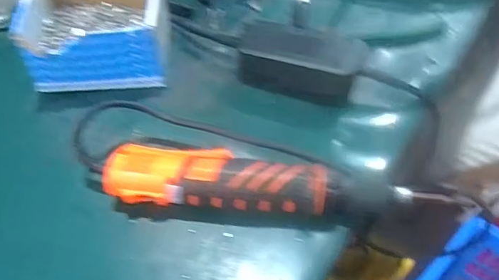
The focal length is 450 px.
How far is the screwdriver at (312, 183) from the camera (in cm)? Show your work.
Opposite edges: (100, 174), (476, 202)
Actual size across the line of sight: about 31.3 cm
Apparent size = sqrt((476 - 100)^2 + (202 - 174)^2) = 377 px
Distance from the camera = focal length * actual size / apparent size = 450 * 31.3 / 377 = 37.4 cm
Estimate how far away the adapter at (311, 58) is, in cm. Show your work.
Opposite edges: (238, 45), (357, 74)
Actual size across the line of sight: about 12.2 cm
Apparent size = sqrt((357 - 238)^2 + (74 - 45)^2) = 122 px
Distance from the camera = focal length * actual size / apparent size = 450 * 12.2 / 122 = 45.0 cm
